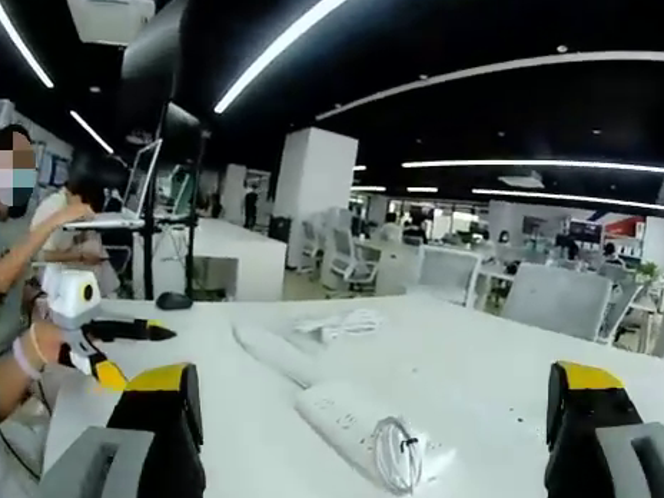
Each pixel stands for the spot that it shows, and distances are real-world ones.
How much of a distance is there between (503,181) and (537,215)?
80.0cm

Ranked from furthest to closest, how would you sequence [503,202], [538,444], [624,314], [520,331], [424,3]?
[503,202] > [424,3] > [624,314] > [520,331] > [538,444]

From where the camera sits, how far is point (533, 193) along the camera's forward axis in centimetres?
408.0

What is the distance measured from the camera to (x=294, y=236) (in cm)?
483.9

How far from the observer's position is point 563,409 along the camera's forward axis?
6.6 cm

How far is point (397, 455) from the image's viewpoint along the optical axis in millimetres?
210

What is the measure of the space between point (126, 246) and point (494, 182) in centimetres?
495.8

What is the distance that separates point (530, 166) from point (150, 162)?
4859 mm

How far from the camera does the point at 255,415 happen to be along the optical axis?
35.1cm

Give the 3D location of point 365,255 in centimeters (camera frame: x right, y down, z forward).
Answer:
(39.5, 7.6, 355.4)

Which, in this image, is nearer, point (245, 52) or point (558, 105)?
point (558, 105)

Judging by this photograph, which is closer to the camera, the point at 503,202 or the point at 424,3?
the point at 424,3

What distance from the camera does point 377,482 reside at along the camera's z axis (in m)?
0.248

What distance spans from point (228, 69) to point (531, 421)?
4.152 m

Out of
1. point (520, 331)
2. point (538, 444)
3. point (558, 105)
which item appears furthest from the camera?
point (558, 105)

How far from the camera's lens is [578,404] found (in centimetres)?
6.1

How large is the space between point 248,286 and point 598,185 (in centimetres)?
501.8

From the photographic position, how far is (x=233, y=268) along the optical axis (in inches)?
87.42

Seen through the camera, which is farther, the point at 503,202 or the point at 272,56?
the point at 503,202

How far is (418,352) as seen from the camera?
0.618 metres

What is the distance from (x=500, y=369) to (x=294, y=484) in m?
0.480

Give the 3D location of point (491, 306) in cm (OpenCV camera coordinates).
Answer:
(176.1, 67.1, 300.2)

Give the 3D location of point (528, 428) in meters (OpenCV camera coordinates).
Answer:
(0.276, 0.272, 0.316)
